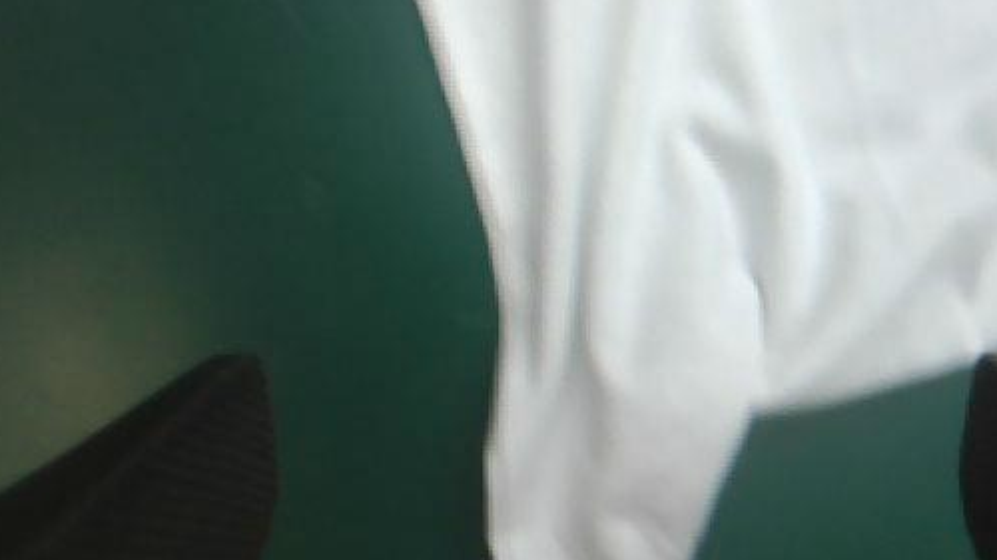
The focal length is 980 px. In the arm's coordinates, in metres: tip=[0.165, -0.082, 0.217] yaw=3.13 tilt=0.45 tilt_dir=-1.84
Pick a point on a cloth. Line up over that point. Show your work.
Cloth: at (848, 44)
Where the gripper would land: (559, 322)
Error right in the picture ~ 0.080 m
Error up in the picture ~ 0.073 m
Picture right, in the arm's axes = (cos(yaw), sin(yaw)) = (cos(3.13), sin(3.13)) = (-1.000, 0.012)
Picture up, in the arm's axes = (-sin(yaw), cos(yaw)) = (-0.012, -1.000)
Move = error right * picture right + error up * picture up = 0.080 * (-1.000, 0.012) + 0.073 * (-0.012, -1.000) = (-0.081, -0.072) m
Goal = tip + move = (0.165, -0.082) + (-0.081, -0.072) = (0.084, -0.154) m
Distance to move = sqrt((-0.081)**2 + (-0.072)**2) = 0.108 m
Lined up to begin with (within 0.02 m)? 0.108 >= 0.02, so no
